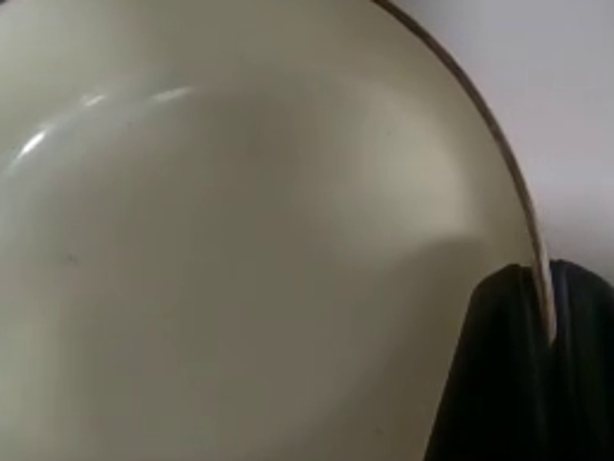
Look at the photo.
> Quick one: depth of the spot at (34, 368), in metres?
Depth: 0.194m.
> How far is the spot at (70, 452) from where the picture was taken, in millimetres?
190mm.
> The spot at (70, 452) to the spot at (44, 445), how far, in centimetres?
Approximately 0.6cm.
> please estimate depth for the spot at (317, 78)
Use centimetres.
Roughly 17.0cm from the viewpoint.
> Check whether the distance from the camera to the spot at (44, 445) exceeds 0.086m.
yep
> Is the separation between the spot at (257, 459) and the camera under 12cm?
nope
